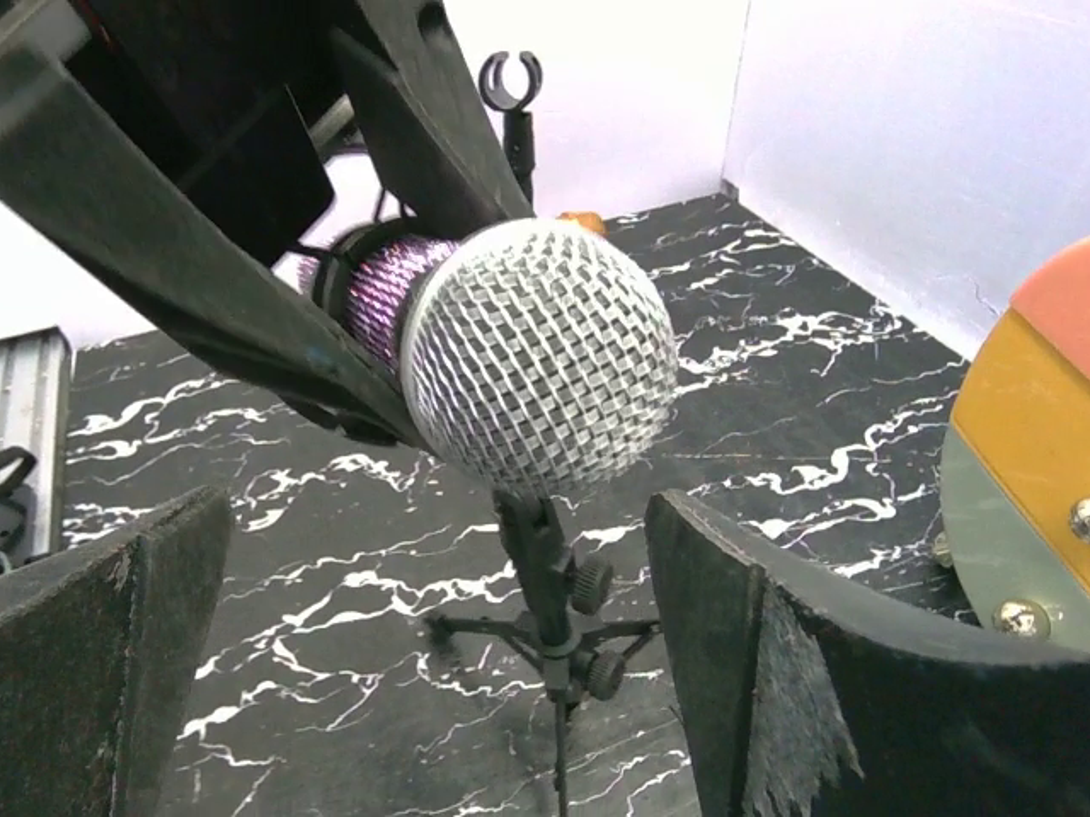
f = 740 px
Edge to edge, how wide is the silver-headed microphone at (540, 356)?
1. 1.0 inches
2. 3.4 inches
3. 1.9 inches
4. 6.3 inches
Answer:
3
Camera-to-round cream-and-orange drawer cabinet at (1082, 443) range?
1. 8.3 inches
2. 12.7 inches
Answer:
2
